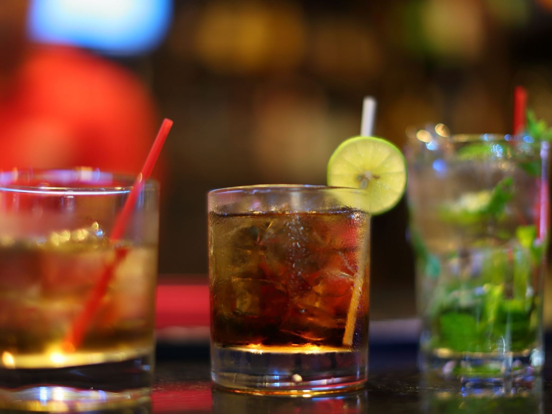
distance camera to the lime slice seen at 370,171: 52 centimetres
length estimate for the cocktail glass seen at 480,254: 14 centimetres
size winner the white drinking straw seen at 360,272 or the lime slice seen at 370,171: The white drinking straw
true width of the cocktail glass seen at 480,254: 7 centimetres
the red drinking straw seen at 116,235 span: 12 centimetres
